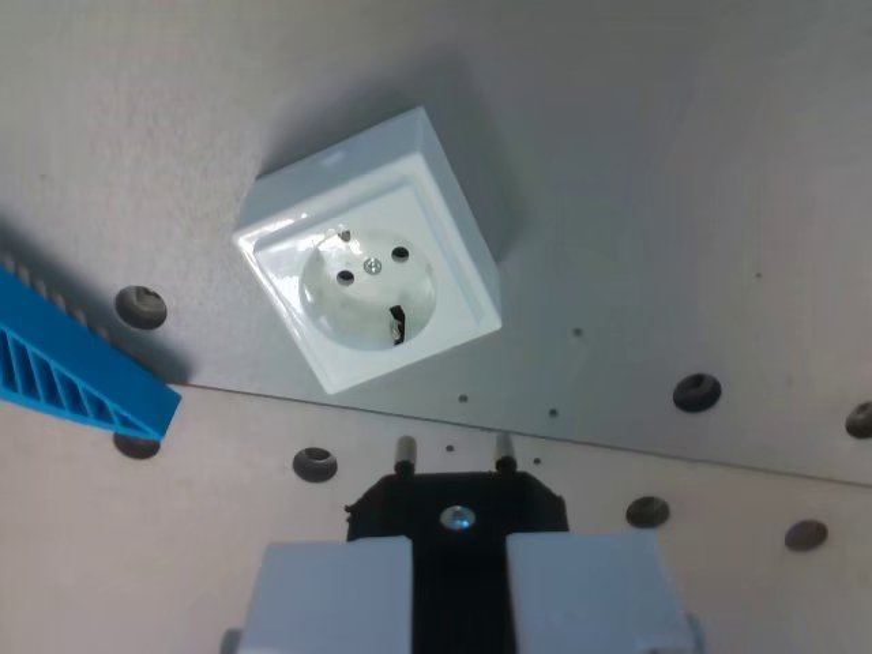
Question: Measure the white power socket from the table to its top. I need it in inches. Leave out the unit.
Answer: 2.0

